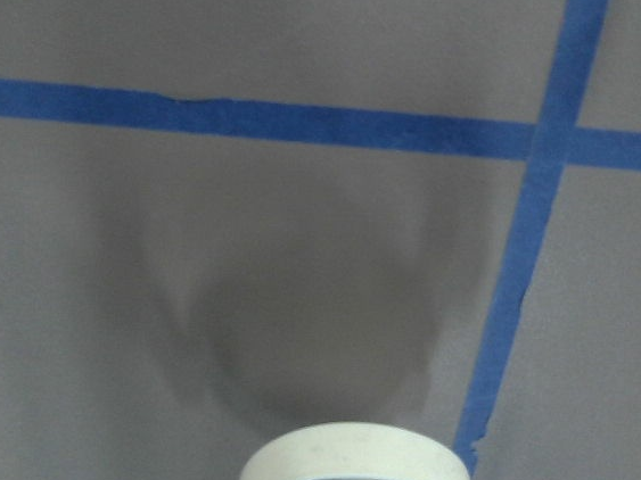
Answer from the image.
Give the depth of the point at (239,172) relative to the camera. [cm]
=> Around 15.4 centimeters.
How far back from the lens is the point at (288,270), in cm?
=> Around 16.5 centimeters.
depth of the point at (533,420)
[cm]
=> Around 17.6 centimeters.
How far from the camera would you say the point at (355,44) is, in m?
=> Around 0.137 meters.
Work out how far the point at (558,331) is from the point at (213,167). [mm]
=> Around 111 millimeters.
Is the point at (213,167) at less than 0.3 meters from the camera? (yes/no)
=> Yes.
